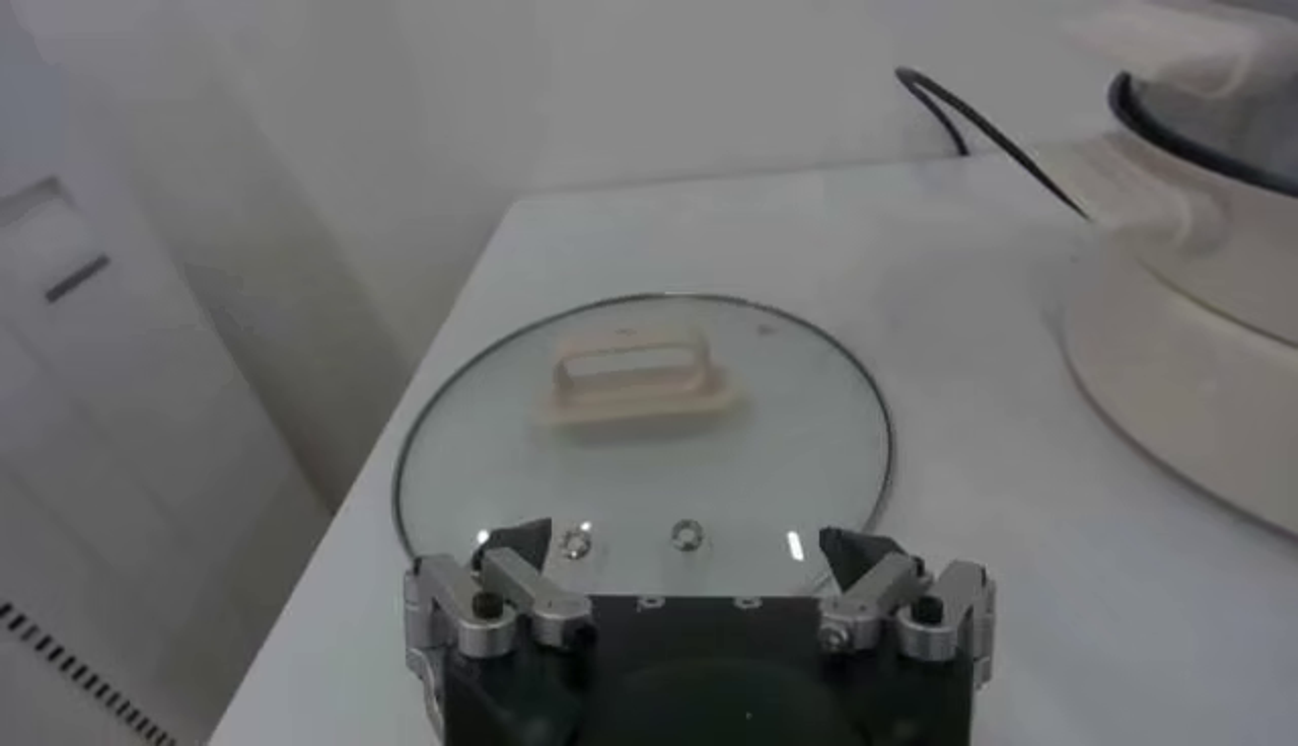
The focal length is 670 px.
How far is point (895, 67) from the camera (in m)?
0.608
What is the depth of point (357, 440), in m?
0.915
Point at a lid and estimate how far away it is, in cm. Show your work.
Position in the image: (670, 420)
Edge pixels: (407, 440), (892, 448)
Size in the image = sqrt((892 - 407)^2 + (448 - 440)^2) = 485 px
Actual size ≈ 28.1 cm
Depth = focal length * actual size / size in the image = 670 * 28.1 / 485 = 38.8 cm
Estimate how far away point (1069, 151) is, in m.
0.330
